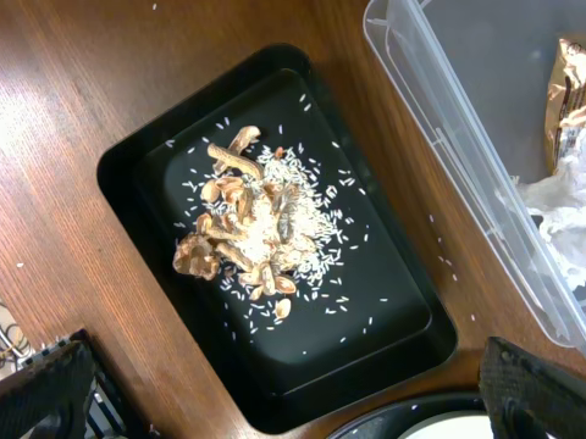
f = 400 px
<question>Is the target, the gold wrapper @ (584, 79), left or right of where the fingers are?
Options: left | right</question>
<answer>right</answer>
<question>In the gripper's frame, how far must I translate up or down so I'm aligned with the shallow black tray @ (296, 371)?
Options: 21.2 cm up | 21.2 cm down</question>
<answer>21.2 cm down</answer>
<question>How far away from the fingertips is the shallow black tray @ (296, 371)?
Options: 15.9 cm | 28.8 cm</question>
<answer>28.8 cm</answer>
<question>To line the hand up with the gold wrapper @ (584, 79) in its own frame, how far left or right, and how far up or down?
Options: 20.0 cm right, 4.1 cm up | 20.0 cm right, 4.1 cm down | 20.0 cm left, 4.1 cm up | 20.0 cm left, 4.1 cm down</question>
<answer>20.0 cm right, 4.1 cm up</answer>
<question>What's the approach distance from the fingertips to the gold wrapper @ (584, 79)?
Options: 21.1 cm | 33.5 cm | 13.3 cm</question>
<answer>21.1 cm</answer>
